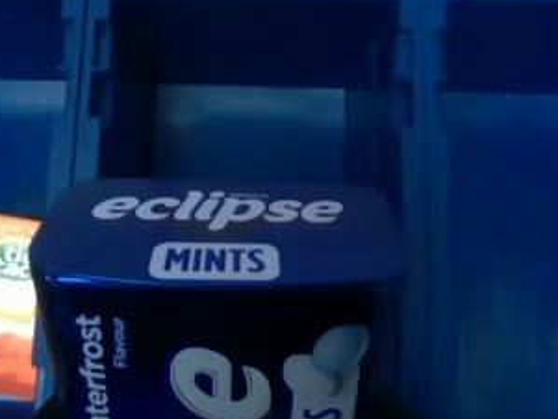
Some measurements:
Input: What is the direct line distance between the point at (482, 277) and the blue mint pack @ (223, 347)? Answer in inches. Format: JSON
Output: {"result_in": 8.2}
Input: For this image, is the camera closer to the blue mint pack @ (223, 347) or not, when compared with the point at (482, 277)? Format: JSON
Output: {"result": true}
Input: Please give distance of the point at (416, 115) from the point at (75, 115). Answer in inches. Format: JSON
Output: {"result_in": 3.8}
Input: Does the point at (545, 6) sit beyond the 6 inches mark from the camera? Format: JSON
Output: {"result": true}
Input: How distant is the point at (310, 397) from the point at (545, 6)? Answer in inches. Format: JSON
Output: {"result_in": 6.6}
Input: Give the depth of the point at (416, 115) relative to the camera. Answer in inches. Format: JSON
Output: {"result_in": 6.9}
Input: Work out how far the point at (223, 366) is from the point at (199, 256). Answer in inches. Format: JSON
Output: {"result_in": 0.5}
